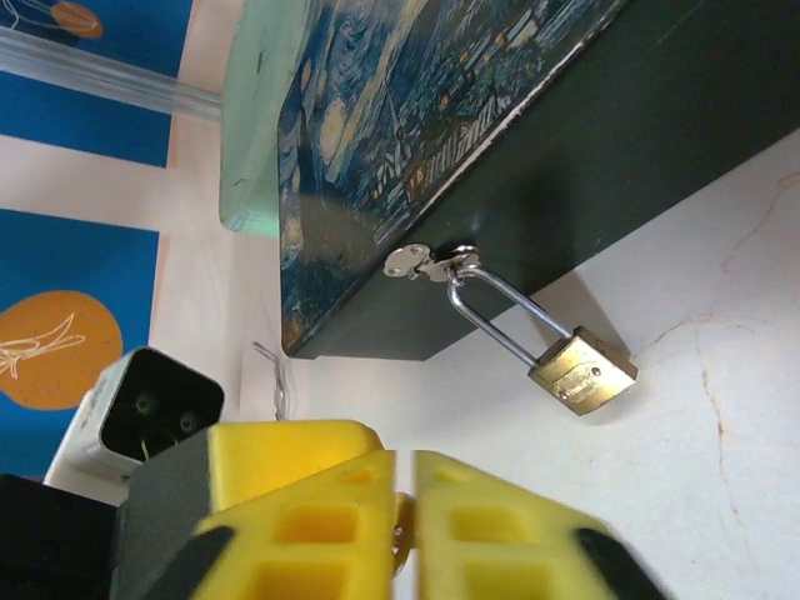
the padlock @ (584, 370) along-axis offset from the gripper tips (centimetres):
7.6
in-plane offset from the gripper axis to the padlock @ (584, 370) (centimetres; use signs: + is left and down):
-6.4, 2.8
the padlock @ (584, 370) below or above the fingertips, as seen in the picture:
above
